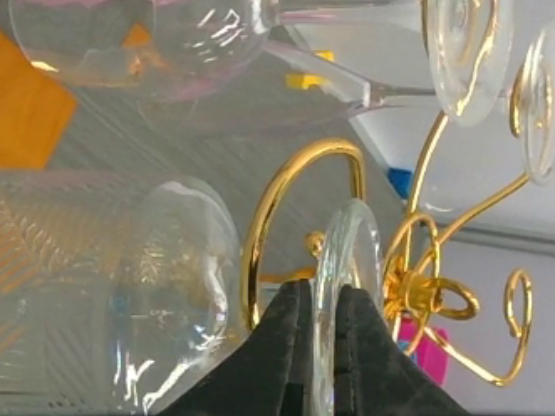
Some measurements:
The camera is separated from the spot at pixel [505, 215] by 1.101 m.
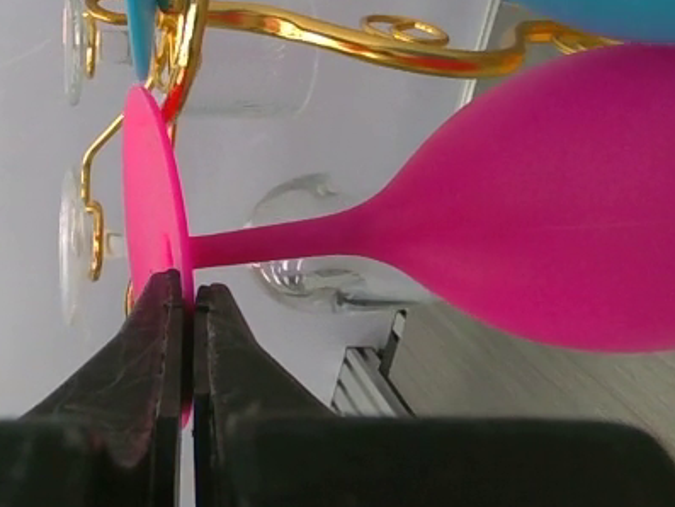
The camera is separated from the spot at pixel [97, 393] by 0.082 m.
